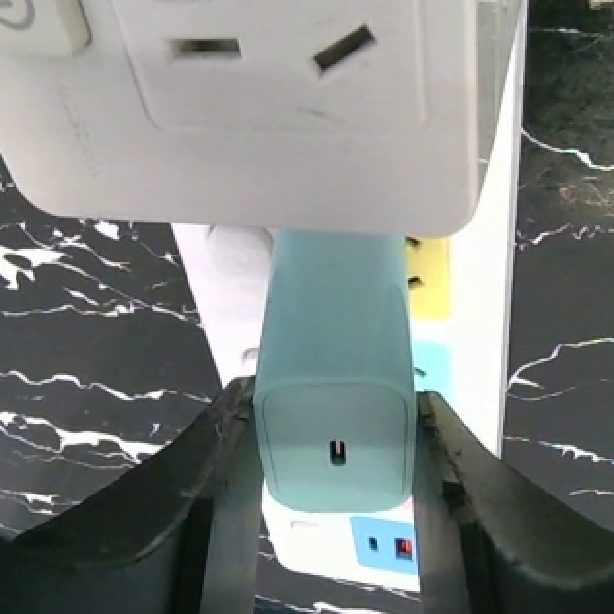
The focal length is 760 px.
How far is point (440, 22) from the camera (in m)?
0.07
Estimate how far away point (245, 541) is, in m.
0.12
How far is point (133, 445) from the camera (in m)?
0.31
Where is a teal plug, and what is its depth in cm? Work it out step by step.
Pixel: (333, 399)
Opposite edges: (259, 372), (412, 372)
Apparent span = 412 - 259 = 153 px
Physical span ≈ 2.5 cm
Distance from the camera = focal length * physical span / apparent span = 760 * 2.5 / 153 = 12.4 cm
